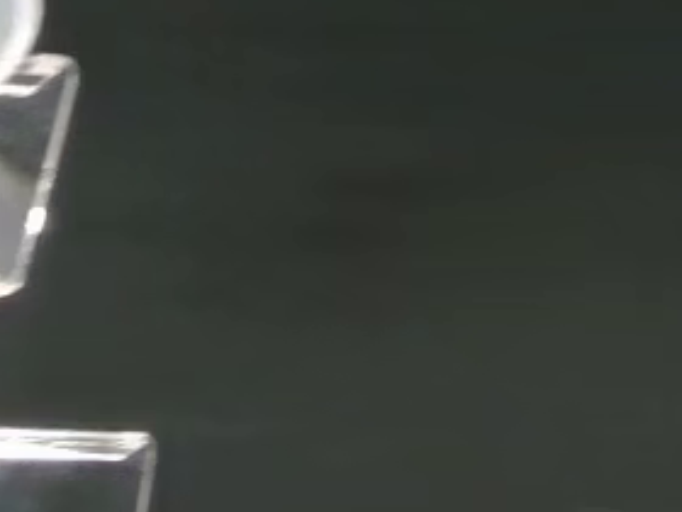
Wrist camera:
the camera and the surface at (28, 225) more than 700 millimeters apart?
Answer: no
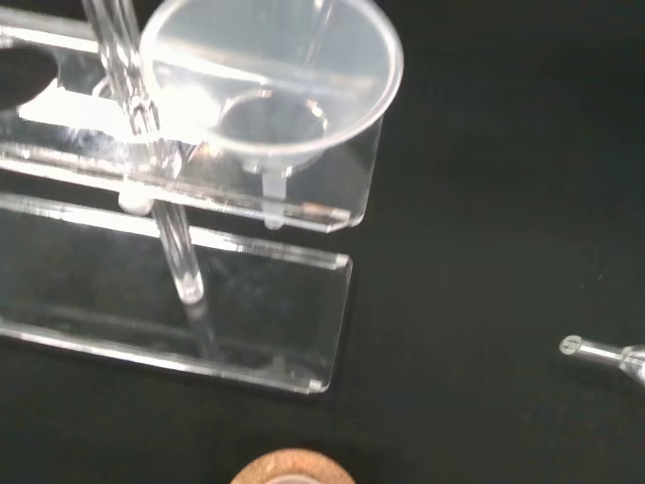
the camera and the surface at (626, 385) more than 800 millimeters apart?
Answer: no
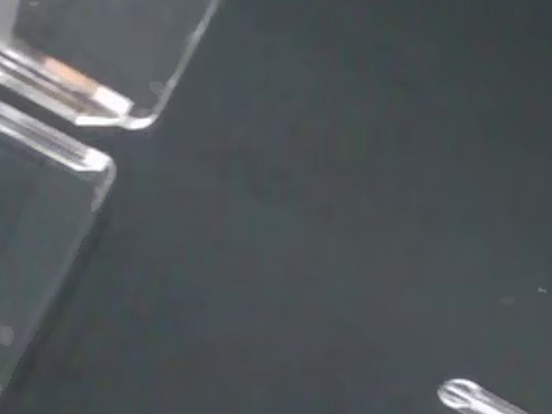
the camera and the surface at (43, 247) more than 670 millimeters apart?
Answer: no
